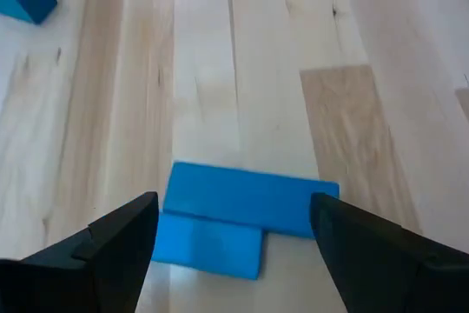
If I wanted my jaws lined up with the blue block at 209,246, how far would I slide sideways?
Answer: 1.0 centimeters left
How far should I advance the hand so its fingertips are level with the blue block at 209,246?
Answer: ~2.0 centimeters
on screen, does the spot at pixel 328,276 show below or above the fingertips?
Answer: below
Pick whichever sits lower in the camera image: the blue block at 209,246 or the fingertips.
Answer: the blue block at 209,246
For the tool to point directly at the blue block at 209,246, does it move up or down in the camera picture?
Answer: down
